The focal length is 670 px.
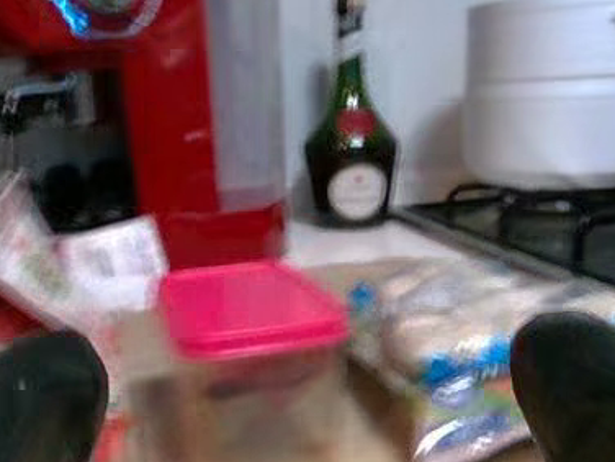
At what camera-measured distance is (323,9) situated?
0.746 m

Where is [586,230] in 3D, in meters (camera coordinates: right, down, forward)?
(0.196, 0.000, 0.487)

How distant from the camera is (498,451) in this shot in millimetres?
248

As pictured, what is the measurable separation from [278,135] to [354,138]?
11.3 cm

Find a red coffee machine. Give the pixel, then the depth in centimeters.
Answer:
[161, 72], 50.5 centimeters

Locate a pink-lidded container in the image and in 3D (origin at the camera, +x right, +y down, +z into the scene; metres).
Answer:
(252,374), at (-0.018, 0.047, 0.214)

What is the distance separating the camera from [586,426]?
0.083 meters

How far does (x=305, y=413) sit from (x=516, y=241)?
0.382m

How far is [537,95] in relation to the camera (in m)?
0.599

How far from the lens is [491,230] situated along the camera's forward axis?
61.1 centimetres

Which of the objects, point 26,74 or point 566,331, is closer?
point 566,331

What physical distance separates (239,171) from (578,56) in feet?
0.977

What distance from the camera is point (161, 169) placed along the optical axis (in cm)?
51.7

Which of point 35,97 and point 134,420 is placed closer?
point 134,420

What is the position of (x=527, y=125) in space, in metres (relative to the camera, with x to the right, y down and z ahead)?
(0.191, -0.091, 0.606)

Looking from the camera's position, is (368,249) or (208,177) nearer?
(208,177)

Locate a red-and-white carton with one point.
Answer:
(12, 326)

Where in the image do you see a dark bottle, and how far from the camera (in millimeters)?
(347, 113), 678 millimeters

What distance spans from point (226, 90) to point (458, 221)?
10.34 inches

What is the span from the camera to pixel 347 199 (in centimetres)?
68.0

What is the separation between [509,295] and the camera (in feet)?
0.988
